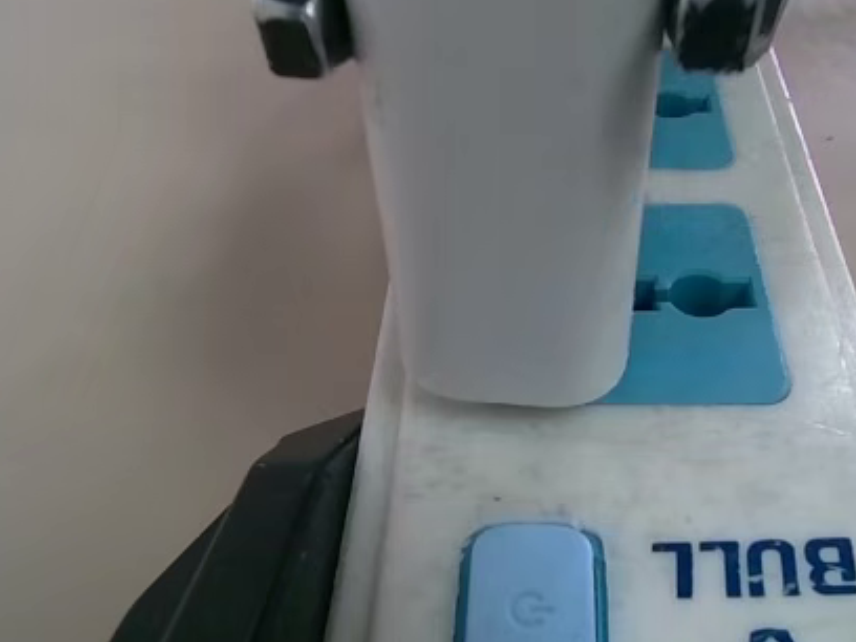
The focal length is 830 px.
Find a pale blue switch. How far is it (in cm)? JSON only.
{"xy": [531, 630], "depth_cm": 7.3}
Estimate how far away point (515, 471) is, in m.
0.087
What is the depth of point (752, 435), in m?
0.089
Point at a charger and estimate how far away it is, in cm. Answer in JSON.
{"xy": [504, 141], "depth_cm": 6.7}
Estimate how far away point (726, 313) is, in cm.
10.0
